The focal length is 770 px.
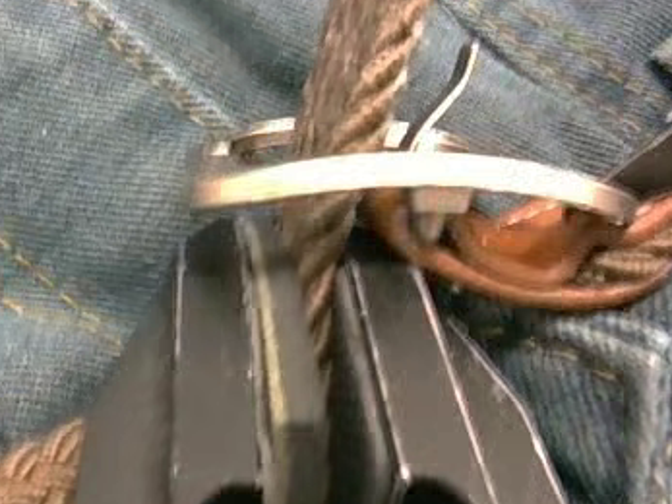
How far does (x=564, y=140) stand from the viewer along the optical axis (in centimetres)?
12.0

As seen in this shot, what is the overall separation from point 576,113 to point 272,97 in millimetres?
48

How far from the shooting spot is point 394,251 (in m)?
0.078

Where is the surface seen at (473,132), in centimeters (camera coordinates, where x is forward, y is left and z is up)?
(11.7, -2.0, 1.8)

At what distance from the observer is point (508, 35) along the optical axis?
0.420 ft

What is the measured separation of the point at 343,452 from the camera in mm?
67

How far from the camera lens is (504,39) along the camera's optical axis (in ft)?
0.419

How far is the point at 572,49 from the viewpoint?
5.00 inches

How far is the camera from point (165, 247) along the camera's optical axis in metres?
0.101

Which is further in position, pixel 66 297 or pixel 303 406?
pixel 66 297

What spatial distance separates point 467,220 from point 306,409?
2.8 cm

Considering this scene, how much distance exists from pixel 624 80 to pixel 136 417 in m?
0.097

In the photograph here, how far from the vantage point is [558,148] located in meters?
0.119

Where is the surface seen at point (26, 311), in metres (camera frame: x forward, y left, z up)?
(0.094, 0.040, -0.008)

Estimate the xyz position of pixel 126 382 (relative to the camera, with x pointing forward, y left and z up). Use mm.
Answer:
(65, 18, -11)

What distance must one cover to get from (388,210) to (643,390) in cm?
3.2

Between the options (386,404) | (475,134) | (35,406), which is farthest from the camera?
(475,134)

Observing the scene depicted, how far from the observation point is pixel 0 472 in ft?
0.237

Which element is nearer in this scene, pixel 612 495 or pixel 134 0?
pixel 612 495

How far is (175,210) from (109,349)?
0.021 metres

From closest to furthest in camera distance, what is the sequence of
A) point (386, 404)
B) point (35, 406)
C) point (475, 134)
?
1. point (386, 404)
2. point (35, 406)
3. point (475, 134)

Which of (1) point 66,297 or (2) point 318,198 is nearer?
(2) point 318,198
